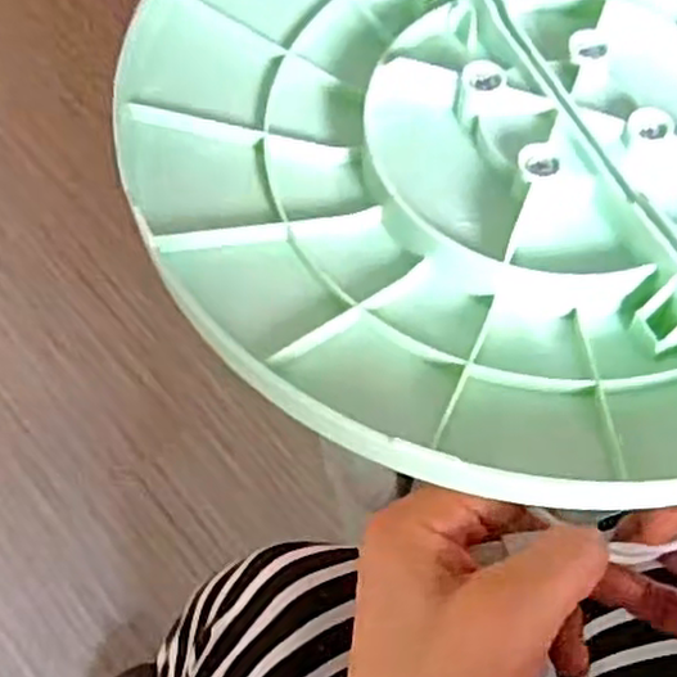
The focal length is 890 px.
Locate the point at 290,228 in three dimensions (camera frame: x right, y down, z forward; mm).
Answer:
(-11, -27, 239)

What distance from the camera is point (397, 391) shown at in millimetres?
206

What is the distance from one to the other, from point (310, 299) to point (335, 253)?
21 mm

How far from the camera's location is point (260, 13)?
0.278m

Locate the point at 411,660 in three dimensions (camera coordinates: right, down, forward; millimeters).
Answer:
(20, 88, 230)

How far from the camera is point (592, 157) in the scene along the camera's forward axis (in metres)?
0.234

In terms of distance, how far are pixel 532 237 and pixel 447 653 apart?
11.2cm

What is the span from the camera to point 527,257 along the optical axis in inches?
9.05

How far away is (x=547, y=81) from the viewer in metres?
0.247

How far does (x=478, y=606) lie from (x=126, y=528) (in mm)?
722

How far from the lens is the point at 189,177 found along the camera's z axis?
244 millimetres

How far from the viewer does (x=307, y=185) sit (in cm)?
25.4

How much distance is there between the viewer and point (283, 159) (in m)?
0.253

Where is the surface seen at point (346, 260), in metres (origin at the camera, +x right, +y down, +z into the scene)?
(0.003, -0.019, 0.239)

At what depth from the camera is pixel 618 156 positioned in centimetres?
24.0
